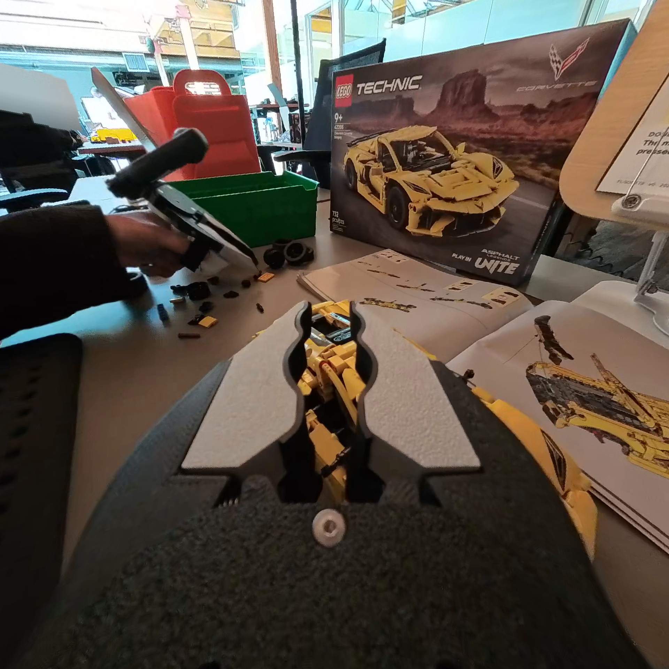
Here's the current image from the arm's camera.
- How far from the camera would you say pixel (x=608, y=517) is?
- 0.173 m.
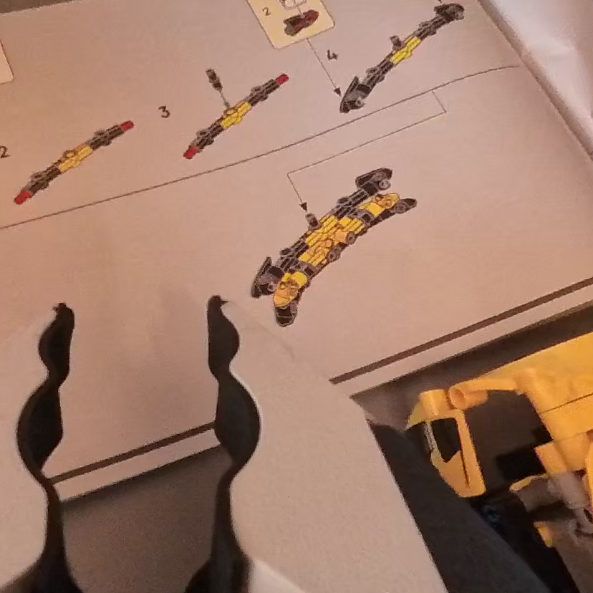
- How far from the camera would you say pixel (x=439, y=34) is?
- 0.264 m.
